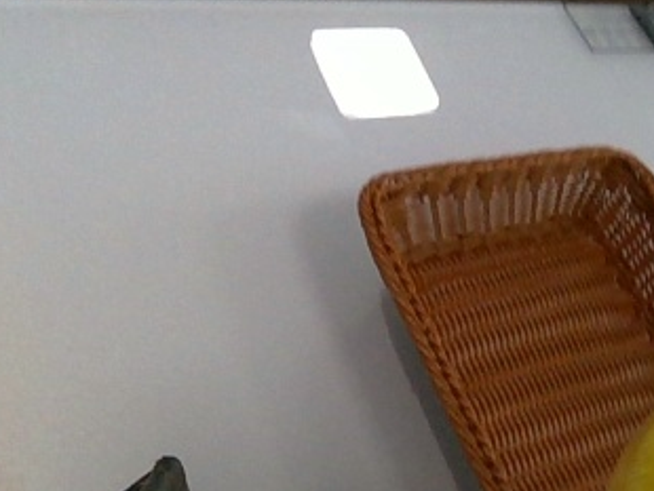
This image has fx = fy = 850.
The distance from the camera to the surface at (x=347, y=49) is 743 mm.
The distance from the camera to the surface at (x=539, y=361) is 549 mm.
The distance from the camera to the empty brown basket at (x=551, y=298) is 588 mm.
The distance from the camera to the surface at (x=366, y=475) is 491 mm.
